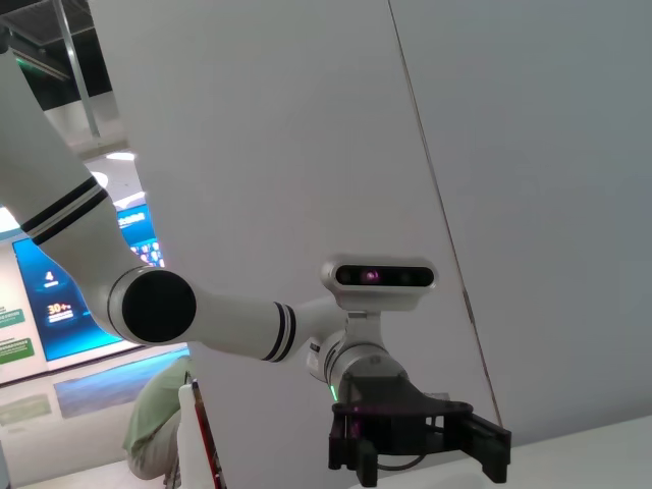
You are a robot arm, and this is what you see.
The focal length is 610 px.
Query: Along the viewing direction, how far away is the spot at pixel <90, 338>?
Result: From the lens, the spot at pixel <90, 338> is about 507.9 cm away.
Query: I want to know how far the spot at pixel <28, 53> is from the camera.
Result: From where the picture was taken, the spot at pixel <28, 53> is about 350.1 cm away.
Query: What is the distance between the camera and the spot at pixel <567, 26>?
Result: The camera's distance to the spot at pixel <567, 26> comes out to 82.6 cm.
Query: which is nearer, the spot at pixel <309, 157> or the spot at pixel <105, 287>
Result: Depth-wise, of the spot at pixel <309, 157> and the spot at pixel <105, 287>, the nearer is the spot at pixel <105, 287>.
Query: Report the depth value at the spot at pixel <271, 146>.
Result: The spot at pixel <271, 146> has a depth from the camera of 86.3 cm.
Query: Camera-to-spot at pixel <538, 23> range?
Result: The image puts the spot at pixel <538, 23> at a depth of 83.0 cm.
